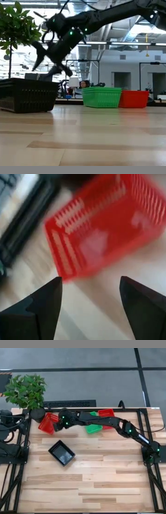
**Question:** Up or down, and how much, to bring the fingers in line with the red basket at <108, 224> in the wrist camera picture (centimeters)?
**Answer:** up by 2 centimetres

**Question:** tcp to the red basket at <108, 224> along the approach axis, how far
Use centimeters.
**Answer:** approx. 16 centimetres

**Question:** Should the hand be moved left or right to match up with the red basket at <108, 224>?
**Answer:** right

